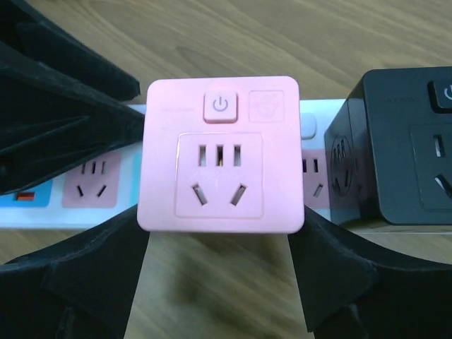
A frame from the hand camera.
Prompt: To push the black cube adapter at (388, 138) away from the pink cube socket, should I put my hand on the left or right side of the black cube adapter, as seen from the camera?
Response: left

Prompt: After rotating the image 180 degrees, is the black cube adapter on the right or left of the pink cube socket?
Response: left

